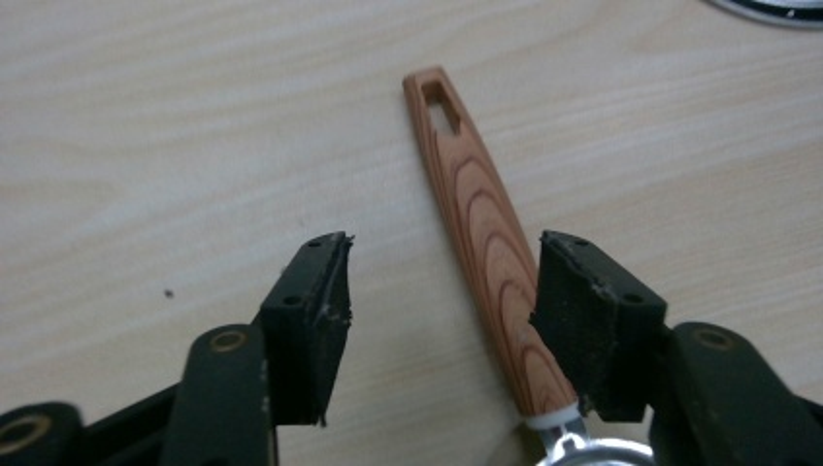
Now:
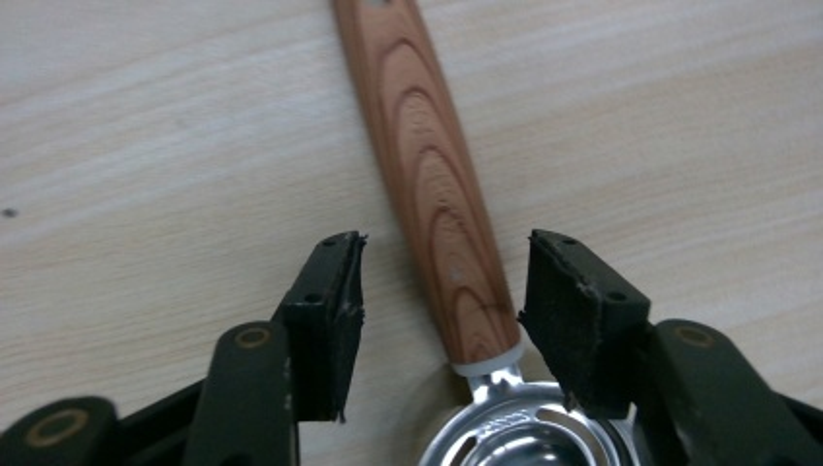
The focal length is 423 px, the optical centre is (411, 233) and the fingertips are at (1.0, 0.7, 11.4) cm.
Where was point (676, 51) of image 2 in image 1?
[681, 157]
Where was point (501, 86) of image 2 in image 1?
[546, 188]
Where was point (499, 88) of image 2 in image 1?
[544, 190]
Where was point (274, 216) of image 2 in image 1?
[370, 295]
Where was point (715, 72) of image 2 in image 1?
[716, 171]
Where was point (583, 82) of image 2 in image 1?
[610, 183]
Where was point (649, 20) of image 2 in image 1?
[654, 136]
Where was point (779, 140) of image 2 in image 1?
[785, 221]
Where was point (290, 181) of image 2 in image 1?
[383, 266]
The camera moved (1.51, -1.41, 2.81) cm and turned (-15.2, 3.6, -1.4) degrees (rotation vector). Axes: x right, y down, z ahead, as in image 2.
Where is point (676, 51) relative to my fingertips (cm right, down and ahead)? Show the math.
Same point in image 1: (681, 157)
Lens distortion: small
Corrected for the turn = (681, 157) rotated by (15.2, -3.6, 1.4) degrees = (669, 45)
Shift in x = 669 − 676 = -7 px, too small to triangulate
Depth by eye ≈ 12.5 cm
Right of the camera = (x − centre x) × depth / focal length = (676 − 411) × 12.5 / 423 = 7.8 cm
Down from the camera = (y − centre y) × depth / focal length = (51 − 233) × 12.5 / 423 = -5.4 cm
From the fingertips = (right, down, depth) − fingertips = (7.8, -5.4, 12.5) − (1.0, 0.7, 11.4) = (6.8, -6.1, 1.1) cm
Between the fingers? no
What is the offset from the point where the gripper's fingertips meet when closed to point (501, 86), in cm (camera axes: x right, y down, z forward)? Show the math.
Same point in image 1: (546, 188)
Lens distortion: small
Corrected for the turn = (546, 188) rotated by (15.2, -3.6, 1.4) degrees = (527, 74)
Shift in x = 527 − 501 = 26 px
Pixels from centre = 527 − 411 = 116 px
Depth = (focal length × move right − pixels from centre × move ahead) / shift = (423 × 1.51 − 116 × 2.81) / 26 = (638.73 − 325.96) / 26 = 312.77 / 26 = 12.0 cm
Right of the camera = (x − centre x) × depth / focal length = (501 − 411) × 12.0 / 423 = 2.6 cm
Down from the camera = (y − centre y) × depth / focal length = (86 − 233) × 12.0 / 423 = -4.2 cm
From the fingertips = (right, down, depth) − fingertips = (2.6, -4.2, 12.0) − (1.0, 0.7, 11.4) = (1.6, -4.9, 0.6) cm
Between the fingers? no
